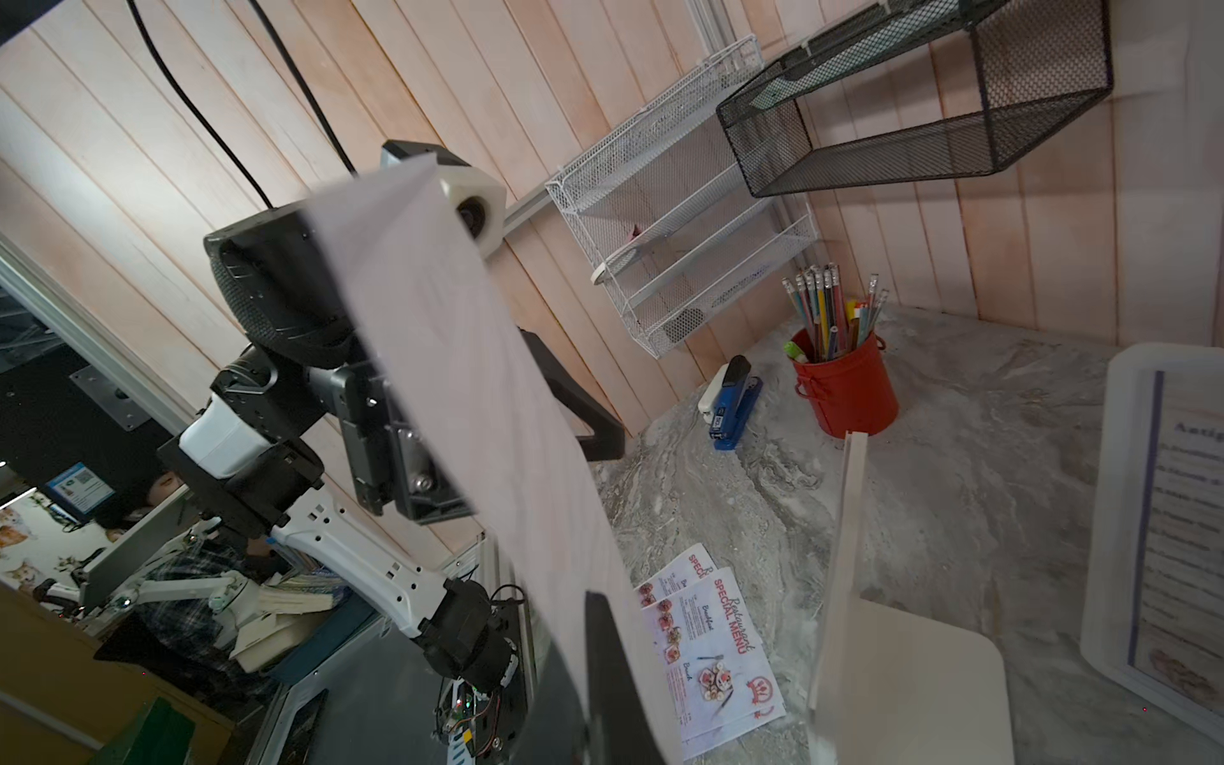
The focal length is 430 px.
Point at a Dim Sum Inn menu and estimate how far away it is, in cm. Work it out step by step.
Position in the image: (699, 623)
Edge pixels: (661, 660), (757, 632)
Size in the image = √((757 − 661)² + (660 − 632)²) = 100 px
Physical size ≈ 10.7 cm
Depth = focal length × physical size / size in the image = 430 × 10.7 / 100 = 46.0 cm
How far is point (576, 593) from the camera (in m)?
0.089
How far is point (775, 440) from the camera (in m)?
0.612
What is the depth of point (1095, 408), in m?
0.404
